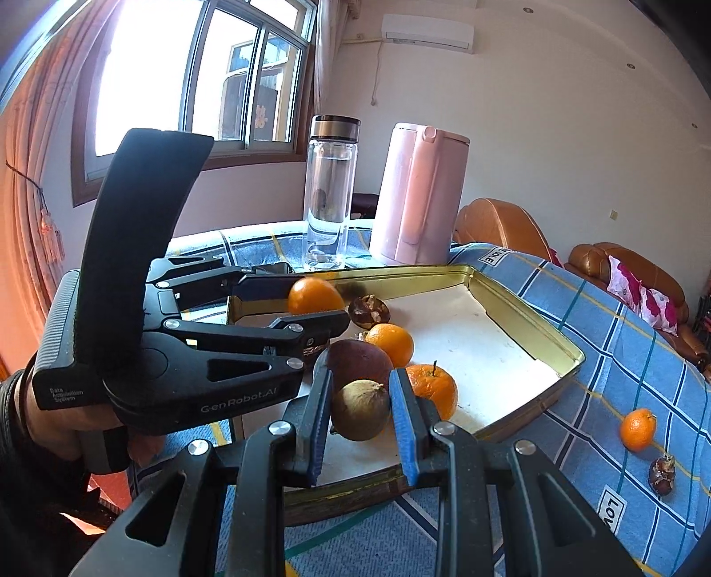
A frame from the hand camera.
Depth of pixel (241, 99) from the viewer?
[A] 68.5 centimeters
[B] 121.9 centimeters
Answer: [B] 121.9 centimeters
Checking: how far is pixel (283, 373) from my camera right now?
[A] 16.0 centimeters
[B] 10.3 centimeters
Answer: [B] 10.3 centimeters
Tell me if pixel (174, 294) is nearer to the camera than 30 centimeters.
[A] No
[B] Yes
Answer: [B] Yes
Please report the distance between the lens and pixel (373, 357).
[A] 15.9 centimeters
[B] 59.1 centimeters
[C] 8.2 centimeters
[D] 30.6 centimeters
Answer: [A] 15.9 centimeters
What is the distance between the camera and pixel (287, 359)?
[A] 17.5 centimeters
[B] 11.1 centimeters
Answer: [B] 11.1 centimeters
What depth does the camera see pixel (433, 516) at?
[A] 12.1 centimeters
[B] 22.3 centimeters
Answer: [A] 12.1 centimeters
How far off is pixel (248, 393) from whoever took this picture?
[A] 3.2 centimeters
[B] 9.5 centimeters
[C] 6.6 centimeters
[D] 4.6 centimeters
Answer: [B] 9.5 centimeters
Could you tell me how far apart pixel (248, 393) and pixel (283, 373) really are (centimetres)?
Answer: 1.6 centimeters
